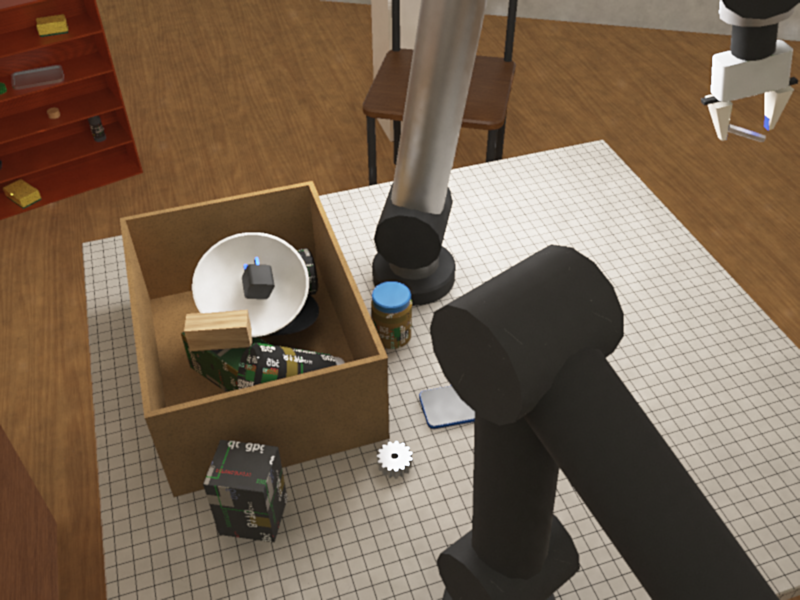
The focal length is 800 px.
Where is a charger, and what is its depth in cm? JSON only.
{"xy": [257, 281], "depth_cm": 115.0}
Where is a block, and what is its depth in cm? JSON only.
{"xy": [218, 330], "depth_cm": 107.3}
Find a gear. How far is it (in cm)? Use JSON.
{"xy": [394, 460], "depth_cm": 107.7}
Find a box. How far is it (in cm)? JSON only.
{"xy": [246, 490], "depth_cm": 93.5}
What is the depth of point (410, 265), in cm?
126.9
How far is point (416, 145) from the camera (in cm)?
113.6
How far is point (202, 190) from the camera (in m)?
2.930
